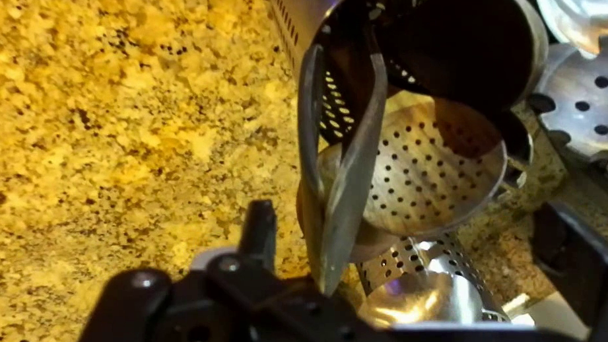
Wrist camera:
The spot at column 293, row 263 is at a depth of 0.595 m.
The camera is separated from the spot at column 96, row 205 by 0.503 m.
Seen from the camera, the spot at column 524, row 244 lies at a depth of 0.592 m.
